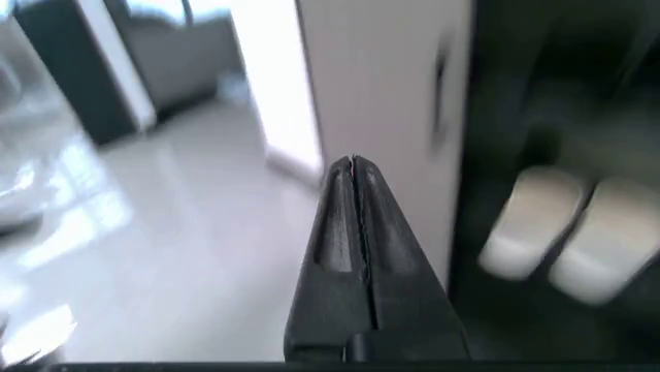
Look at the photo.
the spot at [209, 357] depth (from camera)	0.715 m
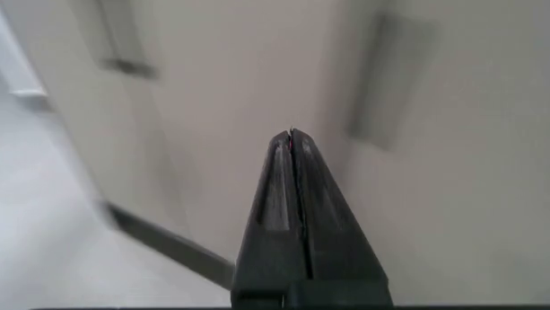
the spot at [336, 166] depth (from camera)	0.188 m
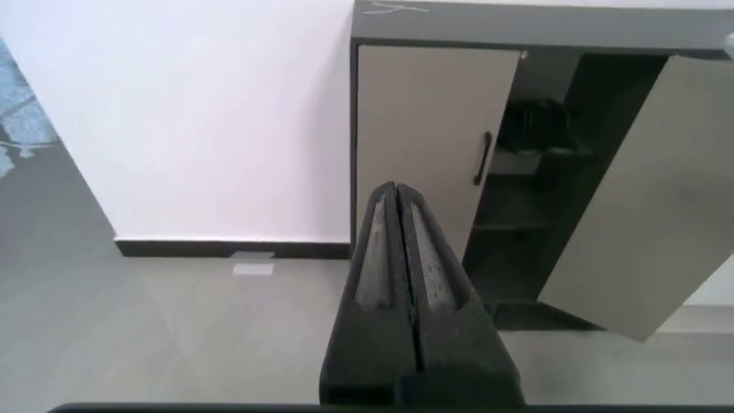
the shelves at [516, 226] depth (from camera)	0.662 m
